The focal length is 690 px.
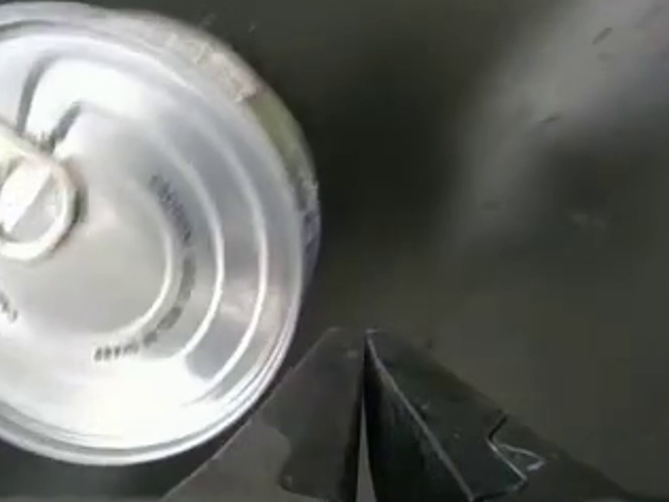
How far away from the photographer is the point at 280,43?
0.138 metres

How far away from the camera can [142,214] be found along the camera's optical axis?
12.3cm

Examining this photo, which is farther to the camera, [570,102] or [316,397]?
[570,102]

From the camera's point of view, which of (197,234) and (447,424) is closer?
(447,424)

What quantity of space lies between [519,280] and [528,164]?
0.083ft

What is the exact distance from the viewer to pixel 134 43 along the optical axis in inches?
4.41

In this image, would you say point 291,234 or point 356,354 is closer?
point 356,354

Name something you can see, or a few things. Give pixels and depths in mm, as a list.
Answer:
- can [85,231]: 124 mm

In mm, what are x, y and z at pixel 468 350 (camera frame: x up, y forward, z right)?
(-22, 155, 30)

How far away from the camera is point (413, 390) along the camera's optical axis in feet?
0.267

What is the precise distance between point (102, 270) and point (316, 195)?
4.6cm

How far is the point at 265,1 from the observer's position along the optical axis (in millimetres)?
135

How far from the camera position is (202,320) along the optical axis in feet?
0.425

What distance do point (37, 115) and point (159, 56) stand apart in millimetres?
25

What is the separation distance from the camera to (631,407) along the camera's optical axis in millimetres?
156

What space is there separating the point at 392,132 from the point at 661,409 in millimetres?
86

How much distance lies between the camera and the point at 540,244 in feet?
0.481

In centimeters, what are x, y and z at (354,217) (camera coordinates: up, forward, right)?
(0.7, 14.8, 0.4)
